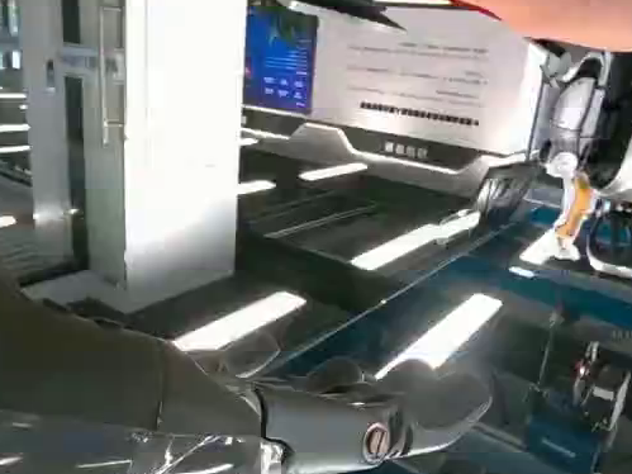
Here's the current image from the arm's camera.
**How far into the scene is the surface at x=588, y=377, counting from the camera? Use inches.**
~74.3 inches

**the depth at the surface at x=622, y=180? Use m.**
~1.598 metres

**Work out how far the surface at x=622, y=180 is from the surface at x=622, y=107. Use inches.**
~9.1 inches

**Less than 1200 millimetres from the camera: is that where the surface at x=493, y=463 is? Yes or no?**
no

